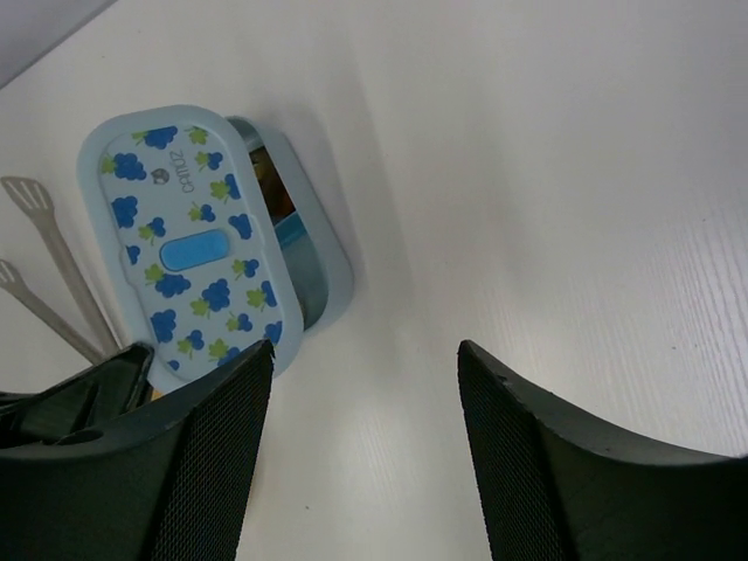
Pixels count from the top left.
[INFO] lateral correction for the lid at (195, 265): Left.
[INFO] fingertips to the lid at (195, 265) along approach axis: 11.1 centimeters.
